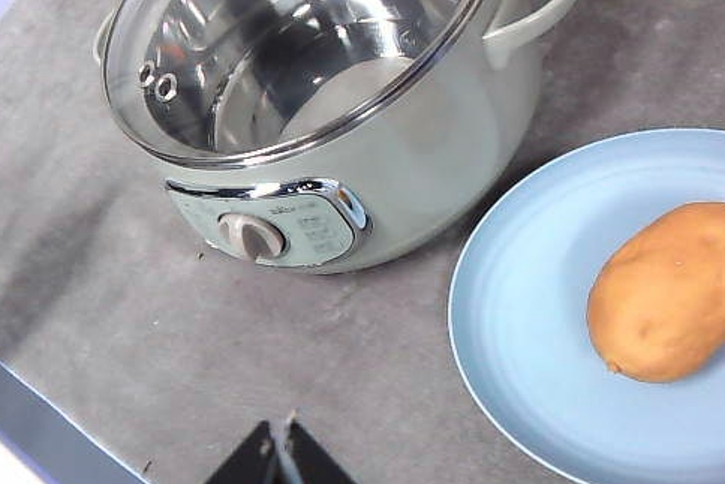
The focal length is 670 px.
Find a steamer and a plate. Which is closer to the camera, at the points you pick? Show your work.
Steamer: pixel (387, 146), depth ≈ 33.2 cm
Plate: pixel (535, 354), depth ≈ 36.5 cm
Compare the depths: 33.2 < 36.5
Closer to the camera: steamer
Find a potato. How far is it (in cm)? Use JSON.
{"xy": [674, 294], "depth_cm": 29.8}
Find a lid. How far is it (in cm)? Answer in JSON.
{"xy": [298, 41], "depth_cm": 47.3}
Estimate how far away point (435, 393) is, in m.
0.38
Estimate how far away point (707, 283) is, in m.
0.29
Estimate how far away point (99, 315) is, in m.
0.53
